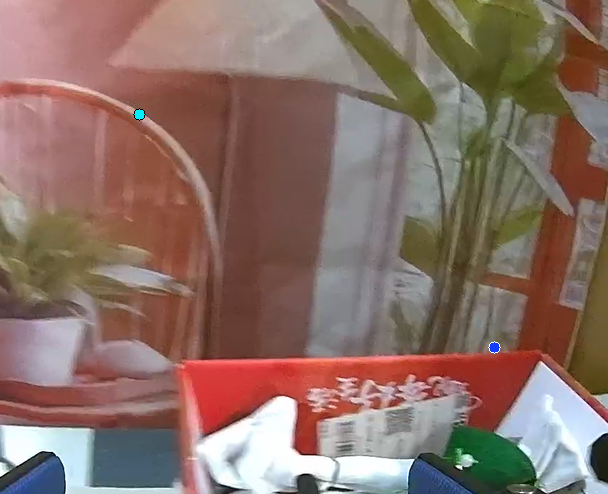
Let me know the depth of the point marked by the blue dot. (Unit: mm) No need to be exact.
Approx. 634 mm
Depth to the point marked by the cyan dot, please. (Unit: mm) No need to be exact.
Approx. 478 mm
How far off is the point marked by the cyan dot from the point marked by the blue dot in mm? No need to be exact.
Approx. 489 mm
